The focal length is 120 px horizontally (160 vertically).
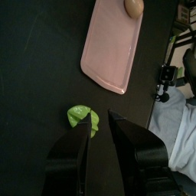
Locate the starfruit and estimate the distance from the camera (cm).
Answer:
[80,112], 26.5 cm

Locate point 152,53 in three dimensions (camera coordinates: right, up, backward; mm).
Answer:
(174, 110, -382)

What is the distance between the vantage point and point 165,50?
0.41 metres

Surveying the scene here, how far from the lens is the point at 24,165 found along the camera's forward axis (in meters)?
0.25

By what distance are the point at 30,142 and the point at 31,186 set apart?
6.9cm

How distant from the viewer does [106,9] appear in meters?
0.30

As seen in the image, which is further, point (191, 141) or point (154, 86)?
point (191, 141)

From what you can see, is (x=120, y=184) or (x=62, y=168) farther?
(x=120, y=184)

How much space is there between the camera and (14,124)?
0.23 m

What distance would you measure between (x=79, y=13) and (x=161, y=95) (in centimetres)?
32.1

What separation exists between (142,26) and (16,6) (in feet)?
1.04

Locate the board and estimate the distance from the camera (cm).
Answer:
(111, 46), 31.3 cm

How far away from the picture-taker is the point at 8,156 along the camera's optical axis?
23.5 centimetres

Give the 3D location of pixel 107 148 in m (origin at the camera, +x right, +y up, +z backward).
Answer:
(0.026, -0.104, -0.336)

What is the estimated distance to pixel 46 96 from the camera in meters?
0.26

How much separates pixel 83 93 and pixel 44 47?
0.11 metres

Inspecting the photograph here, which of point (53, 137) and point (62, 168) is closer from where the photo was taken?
point (62, 168)

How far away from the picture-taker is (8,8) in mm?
216

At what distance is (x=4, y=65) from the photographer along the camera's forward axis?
0.22 m
